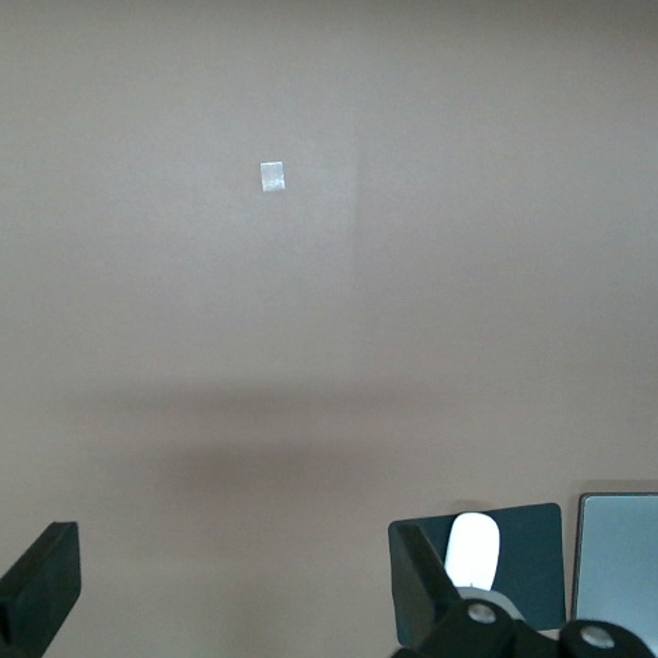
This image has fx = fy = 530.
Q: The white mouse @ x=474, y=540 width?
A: ~5.9 centimeters
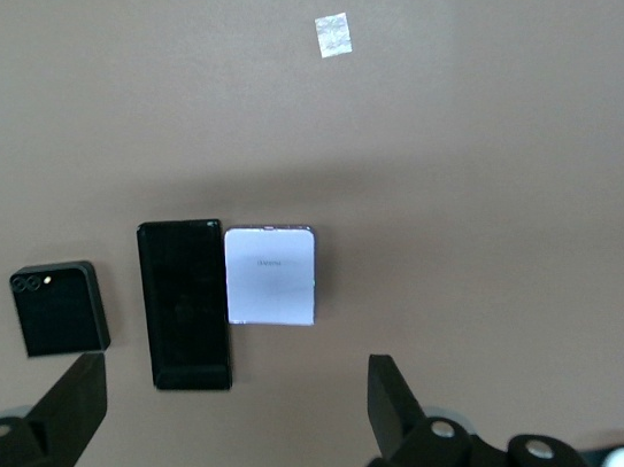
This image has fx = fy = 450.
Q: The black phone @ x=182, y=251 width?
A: ~7.2 centimeters
